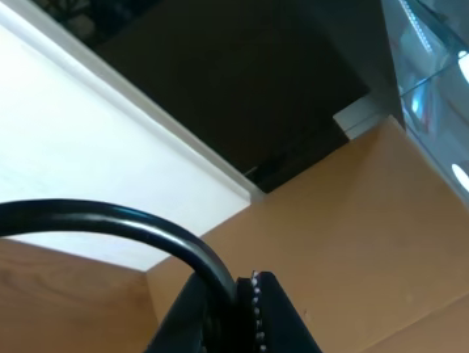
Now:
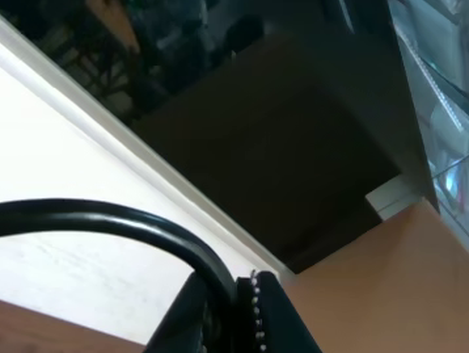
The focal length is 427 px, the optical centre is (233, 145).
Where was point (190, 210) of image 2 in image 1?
[158, 133]
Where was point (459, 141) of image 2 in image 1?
[426, 62]
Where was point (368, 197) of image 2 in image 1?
[336, 117]
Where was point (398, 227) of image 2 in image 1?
[366, 147]
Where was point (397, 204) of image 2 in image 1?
[364, 123]
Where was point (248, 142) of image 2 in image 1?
[216, 63]
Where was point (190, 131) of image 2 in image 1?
[155, 53]
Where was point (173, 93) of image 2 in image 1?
[135, 11]
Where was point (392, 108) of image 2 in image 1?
[363, 26]
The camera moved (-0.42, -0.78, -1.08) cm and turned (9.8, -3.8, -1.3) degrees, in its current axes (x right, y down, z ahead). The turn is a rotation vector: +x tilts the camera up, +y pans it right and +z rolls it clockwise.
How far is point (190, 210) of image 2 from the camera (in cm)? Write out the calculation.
In image 1: (158, 133)
Lens distortion: small
Corrected for the turn = (158, 133) rotated by (-9.8, 3.8, 1.3) degrees = (186, 205)
Disparity in y = 205 - 210 = -5 px, too small to triangulate
Depth by eye ~ 76.6 cm
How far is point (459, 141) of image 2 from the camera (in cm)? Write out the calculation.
In image 1: (426, 62)
Lens distortion: small
Corrected for the turn = (426, 62) rotated by (-9.8, 3.8, 1.3) degrees = (458, 139)
Disparity in y = 139 - 141 = -2 px, too small to triangulate
Depth by eye ~ 288.5 cm
